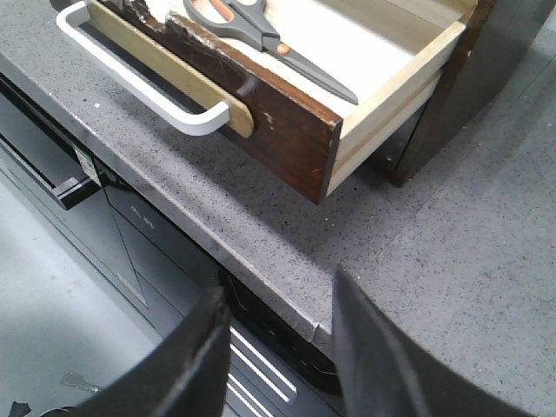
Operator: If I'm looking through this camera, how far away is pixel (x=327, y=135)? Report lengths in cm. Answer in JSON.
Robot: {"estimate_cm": 22.5}
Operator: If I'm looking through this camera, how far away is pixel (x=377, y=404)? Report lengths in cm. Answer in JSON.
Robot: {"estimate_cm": 7.2}
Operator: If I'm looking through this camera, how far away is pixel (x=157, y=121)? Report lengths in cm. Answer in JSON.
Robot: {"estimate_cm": 46.1}
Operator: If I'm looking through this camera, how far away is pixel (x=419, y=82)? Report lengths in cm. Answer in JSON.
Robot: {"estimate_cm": 29.1}
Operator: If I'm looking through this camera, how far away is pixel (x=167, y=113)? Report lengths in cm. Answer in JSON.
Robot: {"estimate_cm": 26.8}
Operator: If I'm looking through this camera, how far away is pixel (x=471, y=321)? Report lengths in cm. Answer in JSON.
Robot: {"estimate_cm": 36.0}
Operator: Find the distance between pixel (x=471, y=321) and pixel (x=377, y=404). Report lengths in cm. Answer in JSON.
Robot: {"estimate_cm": 33.0}
